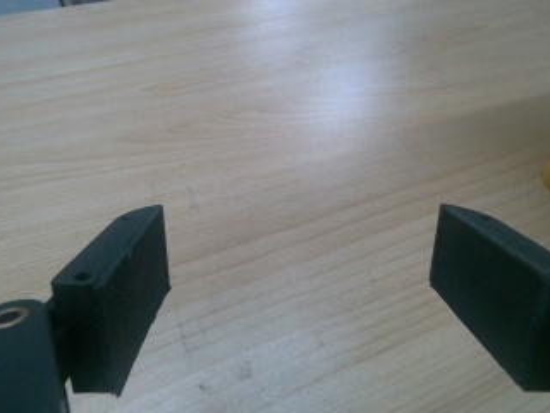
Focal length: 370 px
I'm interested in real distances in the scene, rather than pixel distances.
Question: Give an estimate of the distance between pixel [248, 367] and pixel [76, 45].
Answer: 31.3 cm.

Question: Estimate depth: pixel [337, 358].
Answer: 15.7 cm.

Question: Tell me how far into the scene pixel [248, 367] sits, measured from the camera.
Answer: 15.3 cm.

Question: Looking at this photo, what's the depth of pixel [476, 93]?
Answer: 28.7 cm.

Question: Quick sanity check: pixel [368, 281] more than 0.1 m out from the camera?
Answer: Yes.

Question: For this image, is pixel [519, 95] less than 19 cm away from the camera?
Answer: No.

